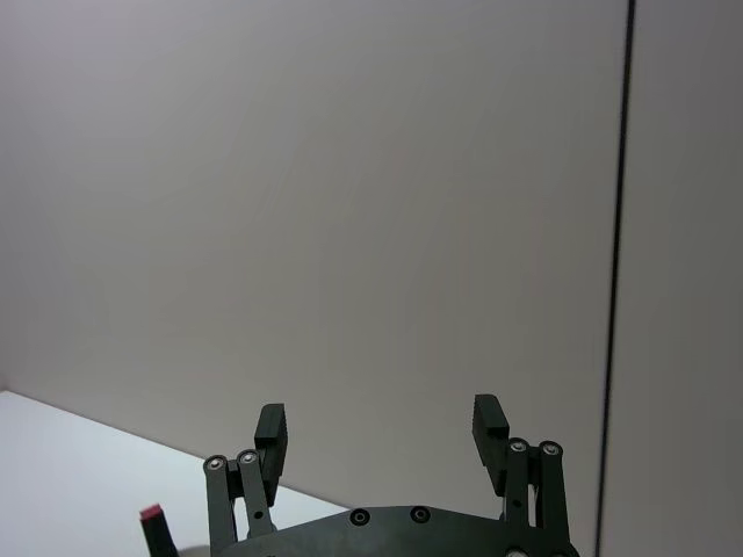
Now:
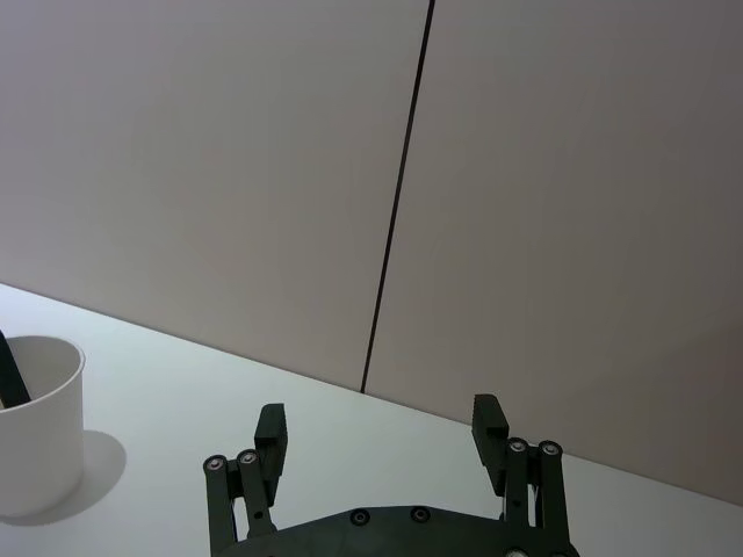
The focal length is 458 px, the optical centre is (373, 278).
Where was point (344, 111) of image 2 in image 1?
[529, 257]
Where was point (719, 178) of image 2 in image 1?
out of view
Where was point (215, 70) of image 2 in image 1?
[380, 233]
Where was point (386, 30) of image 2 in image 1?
[572, 163]
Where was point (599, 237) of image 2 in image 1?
out of view
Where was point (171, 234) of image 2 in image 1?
[338, 406]
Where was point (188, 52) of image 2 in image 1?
[352, 220]
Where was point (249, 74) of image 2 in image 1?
[415, 232]
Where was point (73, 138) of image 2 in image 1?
[246, 314]
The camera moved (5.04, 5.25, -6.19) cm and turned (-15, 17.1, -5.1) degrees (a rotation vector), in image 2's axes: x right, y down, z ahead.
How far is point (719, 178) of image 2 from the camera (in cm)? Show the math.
Same point in image 1: out of view, so can't triangulate
Depth by eye ≈ 40.0 cm
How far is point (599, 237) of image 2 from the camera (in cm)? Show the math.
Same point in image 1: out of view, so can't triangulate
Depth by eye ≈ 44.3 cm
